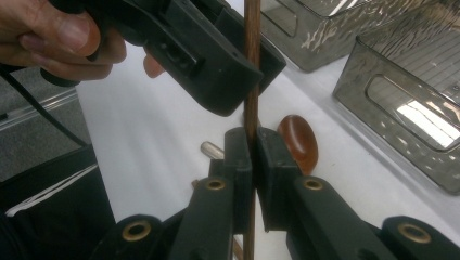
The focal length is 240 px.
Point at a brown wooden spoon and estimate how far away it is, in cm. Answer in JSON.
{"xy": [296, 132], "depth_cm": 22.8}
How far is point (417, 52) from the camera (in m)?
0.31
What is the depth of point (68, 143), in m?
1.03
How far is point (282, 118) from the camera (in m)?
0.26
